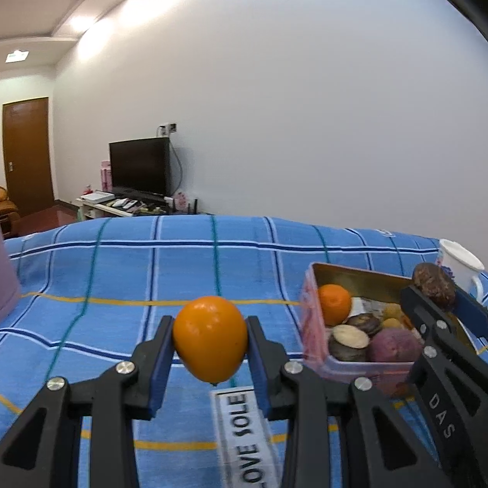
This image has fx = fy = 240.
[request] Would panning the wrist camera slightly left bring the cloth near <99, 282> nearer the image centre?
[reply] yes
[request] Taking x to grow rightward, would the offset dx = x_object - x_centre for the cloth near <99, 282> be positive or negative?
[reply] negative
